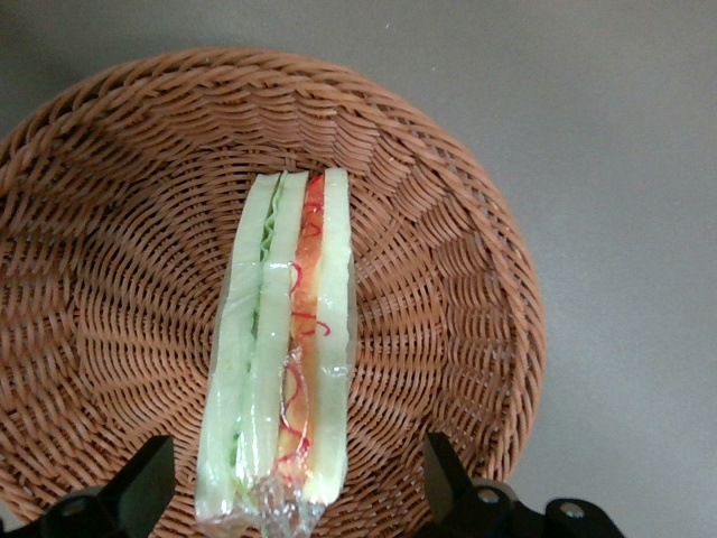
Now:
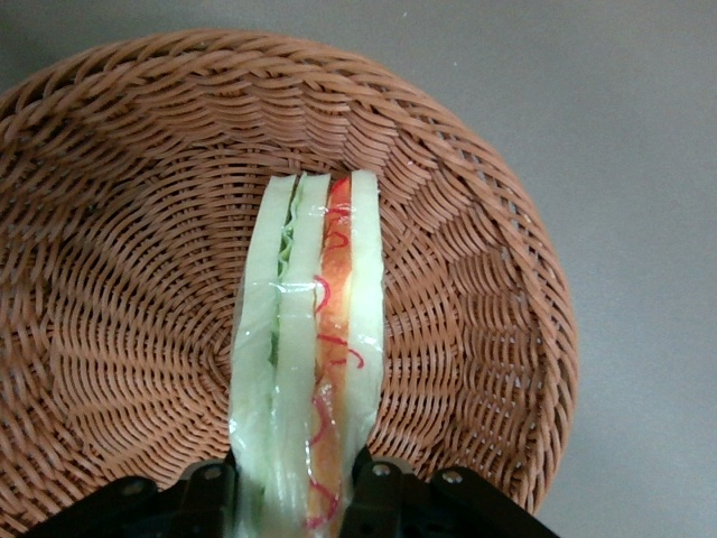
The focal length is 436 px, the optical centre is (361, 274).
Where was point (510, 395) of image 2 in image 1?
[488, 366]
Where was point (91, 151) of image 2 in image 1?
[111, 155]
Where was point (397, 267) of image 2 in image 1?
[384, 253]
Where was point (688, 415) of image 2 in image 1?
[658, 386]
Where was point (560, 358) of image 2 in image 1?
[529, 330]
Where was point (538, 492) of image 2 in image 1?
[513, 451]
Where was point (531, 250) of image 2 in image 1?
[500, 234]
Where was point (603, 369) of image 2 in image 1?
[578, 345]
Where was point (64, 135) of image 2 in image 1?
[89, 141]
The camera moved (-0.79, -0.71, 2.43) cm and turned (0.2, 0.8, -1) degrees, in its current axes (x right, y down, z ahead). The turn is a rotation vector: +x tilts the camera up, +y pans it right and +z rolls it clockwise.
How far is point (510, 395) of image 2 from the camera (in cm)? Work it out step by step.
Same point in image 1: (488, 366)
Lens distortion: small
Corrected for the turn = (488, 366) rotated by (-0.2, -0.8, 1) degrees = (480, 369)
Disparity in x = 480 - 510 = -30 px
Pixels from centre = 480 - 361 = 119 px
Depth = (focal length · move right - pixels from centre · move ahead) / disparity = (436 · (-0.79) - 119 · 2.43) / (-30) = (-344.44 - 289.17) / (-30) = -633.61 / (-30) = 21.1 cm
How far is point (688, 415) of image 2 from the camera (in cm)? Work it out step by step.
Same point in image 1: (658, 386)
Lens distortion: small
Corrected for the turn = (658, 386) rotated by (-0.2, -0.8, 1) degrees = (647, 392)
Disparity in x = 647 - 688 = -41 px
Pixels from centre = 647 - 361 = 286 px
Depth = (focal length · move right - pixels from centre · move ahead) / disparity = (436 · (-0.79) - 286 · 2.43) / (-41) = (-344.44 - 694.98) / (-41) = -1039.42 / (-41) = 25.4 cm
